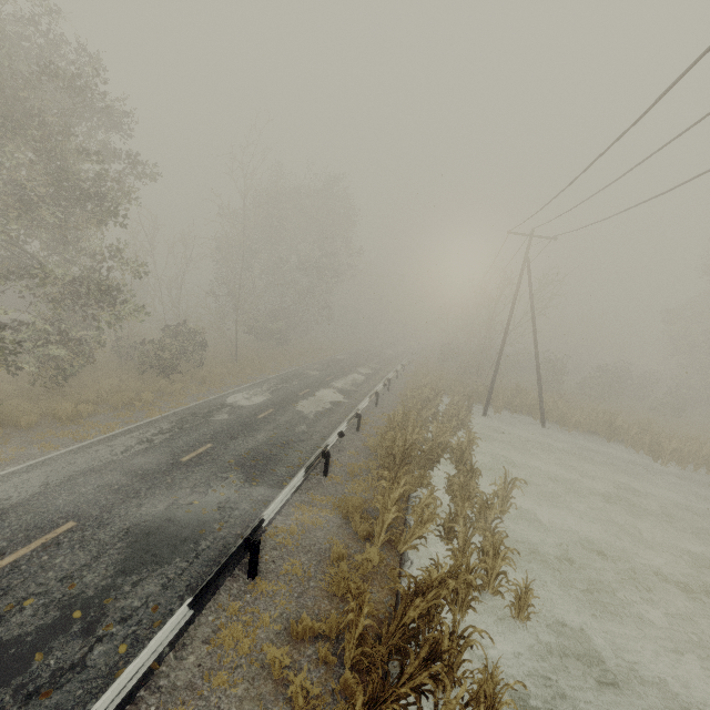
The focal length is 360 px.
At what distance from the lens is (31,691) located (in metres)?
4.86

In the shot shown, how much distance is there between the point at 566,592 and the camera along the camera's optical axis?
366 inches

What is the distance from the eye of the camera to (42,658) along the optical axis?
5.26 meters

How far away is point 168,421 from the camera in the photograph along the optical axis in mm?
14820

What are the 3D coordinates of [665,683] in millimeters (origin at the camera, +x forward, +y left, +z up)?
(7148, -6244, -6623)

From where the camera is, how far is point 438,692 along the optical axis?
6.08m

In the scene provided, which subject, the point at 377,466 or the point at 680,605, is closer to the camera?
the point at 680,605

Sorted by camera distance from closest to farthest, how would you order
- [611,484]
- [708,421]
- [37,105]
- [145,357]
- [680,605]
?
1. [680,605]
2. [37,105]
3. [611,484]
4. [145,357]
5. [708,421]

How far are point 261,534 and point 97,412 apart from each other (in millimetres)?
10904

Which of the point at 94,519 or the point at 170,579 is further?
the point at 94,519

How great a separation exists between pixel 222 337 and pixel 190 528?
2289 cm

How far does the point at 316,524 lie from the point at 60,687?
18.5 feet

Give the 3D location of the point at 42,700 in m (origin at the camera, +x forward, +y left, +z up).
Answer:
(4.79, 4.21, -4.66)

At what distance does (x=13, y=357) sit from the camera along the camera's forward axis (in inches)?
778

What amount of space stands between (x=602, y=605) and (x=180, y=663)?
9822 mm

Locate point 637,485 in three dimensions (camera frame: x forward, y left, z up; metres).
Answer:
(16.61, -13.21, -6.10)

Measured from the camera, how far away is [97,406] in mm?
15133

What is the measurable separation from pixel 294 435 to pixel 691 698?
12.7m

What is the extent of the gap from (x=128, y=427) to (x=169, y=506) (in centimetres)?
620

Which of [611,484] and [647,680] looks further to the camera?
[611,484]

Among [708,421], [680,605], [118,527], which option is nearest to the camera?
[118,527]

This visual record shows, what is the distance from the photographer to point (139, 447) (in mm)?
12086

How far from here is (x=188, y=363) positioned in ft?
81.4
